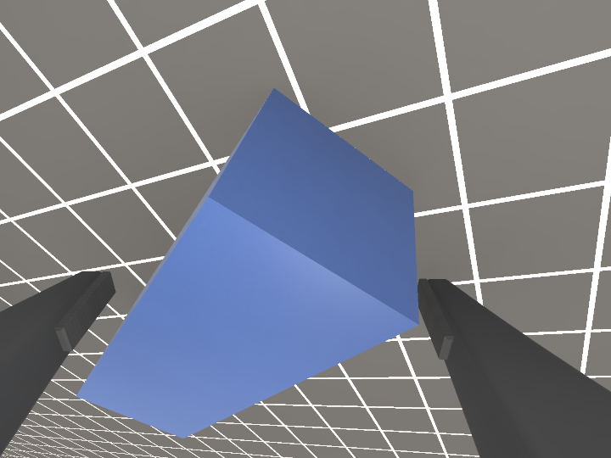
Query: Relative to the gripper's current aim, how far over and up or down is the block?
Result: right 0.5 centimeters, then up 2.5 centimeters
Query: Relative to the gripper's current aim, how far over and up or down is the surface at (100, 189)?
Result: left 4.5 centimeters, then up 2.1 centimeters
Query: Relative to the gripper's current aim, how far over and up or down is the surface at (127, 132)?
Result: left 3.0 centimeters, then up 3.8 centimeters
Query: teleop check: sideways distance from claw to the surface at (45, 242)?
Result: left 7.5 centimeters
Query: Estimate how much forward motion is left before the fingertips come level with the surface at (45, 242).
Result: 2.5 centimeters
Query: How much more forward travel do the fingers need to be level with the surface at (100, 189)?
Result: 1.3 centimeters
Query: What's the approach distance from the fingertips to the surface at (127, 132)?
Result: 0.6 centimeters
